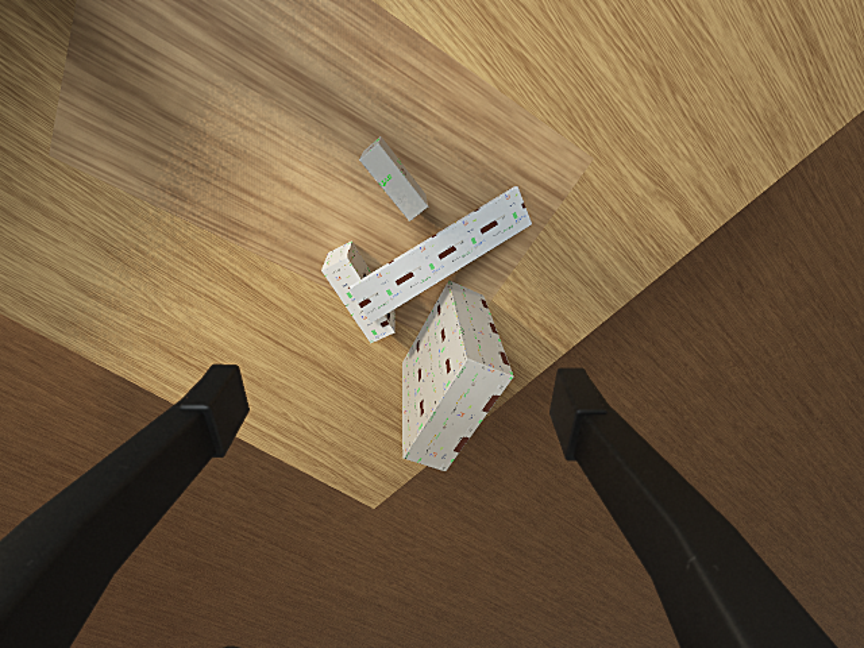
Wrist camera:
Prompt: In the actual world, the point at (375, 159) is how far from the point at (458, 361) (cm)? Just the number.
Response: 21.7

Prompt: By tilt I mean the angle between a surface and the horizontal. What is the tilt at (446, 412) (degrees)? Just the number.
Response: 0

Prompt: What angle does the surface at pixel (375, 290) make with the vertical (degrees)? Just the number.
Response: 74

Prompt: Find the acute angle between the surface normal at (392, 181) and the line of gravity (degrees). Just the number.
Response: 0

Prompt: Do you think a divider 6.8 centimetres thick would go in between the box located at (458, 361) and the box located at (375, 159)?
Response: yes

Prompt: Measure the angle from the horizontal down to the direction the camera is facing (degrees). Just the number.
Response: 60

